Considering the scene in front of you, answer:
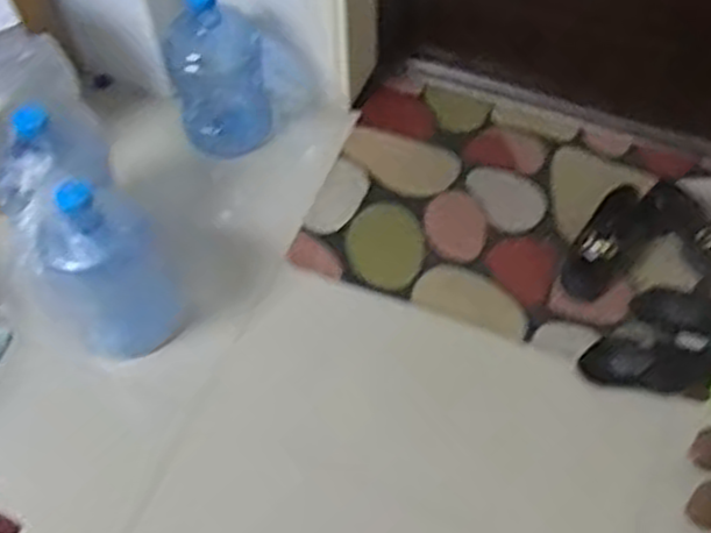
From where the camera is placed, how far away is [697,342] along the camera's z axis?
159.7 cm

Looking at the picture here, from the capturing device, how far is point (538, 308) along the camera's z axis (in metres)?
1.675

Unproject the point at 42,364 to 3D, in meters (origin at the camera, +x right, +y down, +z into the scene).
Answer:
(-0.546, 0.172, 1.567)

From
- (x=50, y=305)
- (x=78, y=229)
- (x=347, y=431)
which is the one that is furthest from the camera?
(x=347, y=431)

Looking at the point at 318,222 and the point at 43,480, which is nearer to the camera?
the point at 43,480

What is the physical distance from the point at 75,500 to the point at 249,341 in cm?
41.4

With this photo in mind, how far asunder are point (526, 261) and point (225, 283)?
582 mm

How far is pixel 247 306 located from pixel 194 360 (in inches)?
5.49

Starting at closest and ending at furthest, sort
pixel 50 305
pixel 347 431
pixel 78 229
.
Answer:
pixel 78 229, pixel 50 305, pixel 347 431

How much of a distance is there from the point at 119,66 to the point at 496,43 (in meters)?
0.819

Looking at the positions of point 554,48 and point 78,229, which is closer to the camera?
point 78,229

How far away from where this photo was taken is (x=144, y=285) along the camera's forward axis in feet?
5.321

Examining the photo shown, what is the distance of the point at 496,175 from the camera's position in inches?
70.91

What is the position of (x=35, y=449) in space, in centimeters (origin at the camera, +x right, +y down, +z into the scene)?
(-55.7, 31.9, 156.5)

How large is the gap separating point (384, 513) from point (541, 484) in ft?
1.010

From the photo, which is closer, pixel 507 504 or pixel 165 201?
pixel 507 504

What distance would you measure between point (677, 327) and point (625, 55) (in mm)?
600

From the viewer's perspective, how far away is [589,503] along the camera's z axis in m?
1.591

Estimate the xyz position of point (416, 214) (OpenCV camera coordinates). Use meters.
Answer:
(0.119, -0.102, 1.763)

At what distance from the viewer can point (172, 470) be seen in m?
1.628

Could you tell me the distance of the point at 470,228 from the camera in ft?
5.745

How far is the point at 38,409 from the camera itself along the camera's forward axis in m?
1.569

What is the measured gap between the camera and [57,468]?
157.4 centimetres
